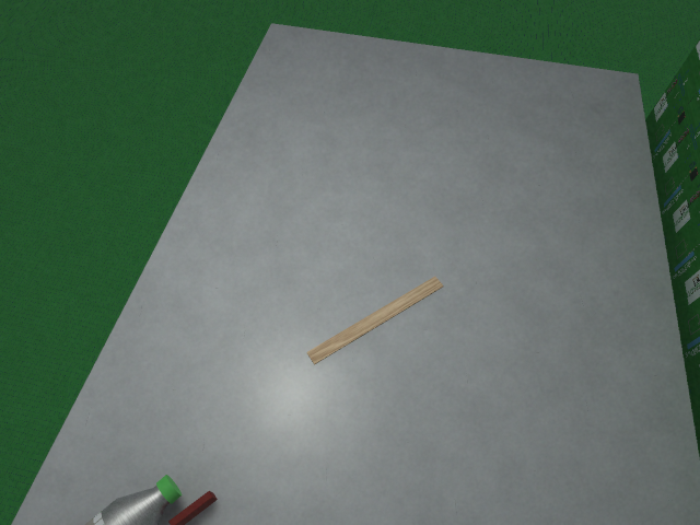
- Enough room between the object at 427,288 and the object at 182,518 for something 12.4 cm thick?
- yes
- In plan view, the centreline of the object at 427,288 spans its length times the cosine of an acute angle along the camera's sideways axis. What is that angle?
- 33°
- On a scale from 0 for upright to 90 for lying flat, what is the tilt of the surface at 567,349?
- 90°
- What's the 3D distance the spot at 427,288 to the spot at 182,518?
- 44.0 cm
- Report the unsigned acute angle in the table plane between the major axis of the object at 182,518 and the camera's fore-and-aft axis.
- 51°
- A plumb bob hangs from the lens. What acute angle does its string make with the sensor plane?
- 58°
